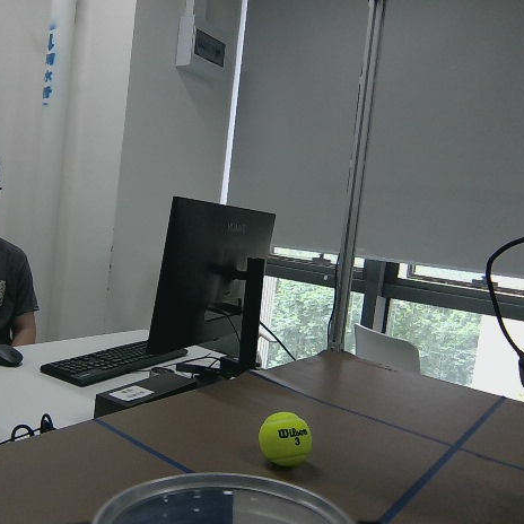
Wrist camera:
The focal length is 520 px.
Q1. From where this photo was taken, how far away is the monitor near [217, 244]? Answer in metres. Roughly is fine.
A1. Approximately 1.15 metres.

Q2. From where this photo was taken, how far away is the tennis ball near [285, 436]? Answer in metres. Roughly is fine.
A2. Approximately 0.67 metres.

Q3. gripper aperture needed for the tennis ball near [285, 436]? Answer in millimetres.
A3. 66 millimetres

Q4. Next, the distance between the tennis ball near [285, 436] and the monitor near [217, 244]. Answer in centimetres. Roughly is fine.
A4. Approximately 55 centimetres.

